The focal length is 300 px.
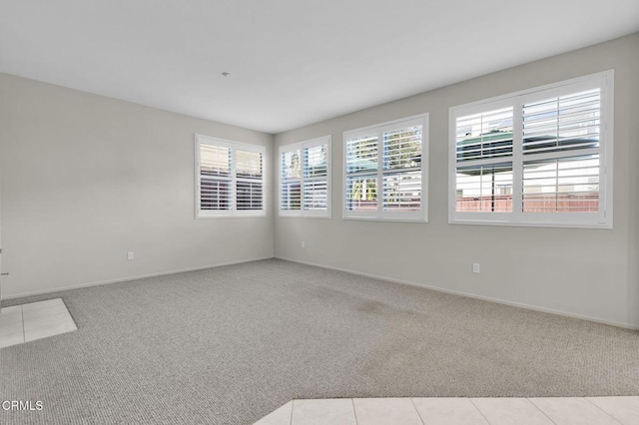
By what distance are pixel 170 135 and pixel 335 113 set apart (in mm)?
2852

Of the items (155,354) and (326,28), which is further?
(326,28)

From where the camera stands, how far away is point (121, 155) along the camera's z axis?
4.59 m

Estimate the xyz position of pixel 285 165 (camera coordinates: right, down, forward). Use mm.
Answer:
(-741, -1020, 6484)

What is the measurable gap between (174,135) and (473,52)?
4.58m

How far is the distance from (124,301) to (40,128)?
253 centimetres

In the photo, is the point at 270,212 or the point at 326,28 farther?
the point at 270,212

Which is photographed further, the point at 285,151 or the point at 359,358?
the point at 285,151

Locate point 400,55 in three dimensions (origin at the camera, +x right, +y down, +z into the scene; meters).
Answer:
(0.87, -1.69, 3.23)

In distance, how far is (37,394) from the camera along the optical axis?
1845 mm

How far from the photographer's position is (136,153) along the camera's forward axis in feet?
15.6

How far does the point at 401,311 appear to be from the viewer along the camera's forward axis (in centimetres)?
333

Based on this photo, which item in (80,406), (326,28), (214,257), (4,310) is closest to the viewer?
(80,406)

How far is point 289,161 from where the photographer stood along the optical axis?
6414 mm

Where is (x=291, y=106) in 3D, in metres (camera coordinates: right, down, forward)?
(-0.46, -1.71, 4.85)

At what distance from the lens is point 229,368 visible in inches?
84.6

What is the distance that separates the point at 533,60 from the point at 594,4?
935 millimetres

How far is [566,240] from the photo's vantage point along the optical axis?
3168mm

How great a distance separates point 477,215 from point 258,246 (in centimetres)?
428

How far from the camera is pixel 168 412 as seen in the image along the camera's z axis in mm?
1679

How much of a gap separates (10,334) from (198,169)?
3.39 m

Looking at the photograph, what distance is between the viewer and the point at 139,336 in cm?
267

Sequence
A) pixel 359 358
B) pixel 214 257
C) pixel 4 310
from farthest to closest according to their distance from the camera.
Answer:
pixel 214 257
pixel 4 310
pixel 359 358
